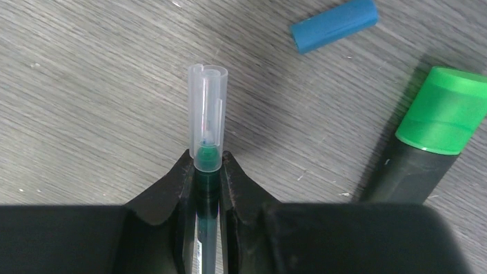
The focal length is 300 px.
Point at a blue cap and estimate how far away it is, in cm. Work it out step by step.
Pixel: (334, 23)
Edge pixels: (329, 9), (341, 38)
Size in pixels = √((341 − 329)² + (38 − 9)²) = 31 px
Physical size ≈ 1.2 cm
Distance = focal length × physical size / size in pixels = 300 × 1.2 / 31 = 11.6 cm
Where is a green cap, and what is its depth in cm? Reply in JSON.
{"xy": [436, 130], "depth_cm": 12.2}
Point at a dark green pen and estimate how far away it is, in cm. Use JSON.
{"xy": [205, 227], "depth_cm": 11.9}
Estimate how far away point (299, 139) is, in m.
0.15
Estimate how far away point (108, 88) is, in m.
0.14
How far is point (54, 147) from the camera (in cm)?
16.4
